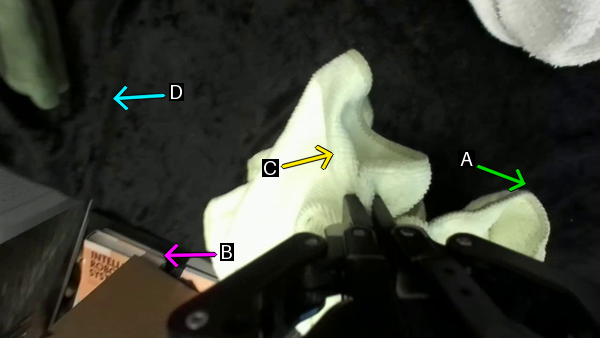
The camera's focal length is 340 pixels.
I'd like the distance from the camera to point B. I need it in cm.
That's 82.4 centimeters.

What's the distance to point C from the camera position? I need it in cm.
17.1 centimeters.

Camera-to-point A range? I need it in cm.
Looks like 22.4 centimeters.

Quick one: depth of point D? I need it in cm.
26.5 centimeters from the camera.

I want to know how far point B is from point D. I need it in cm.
Estimated: 64.2 centimeters.

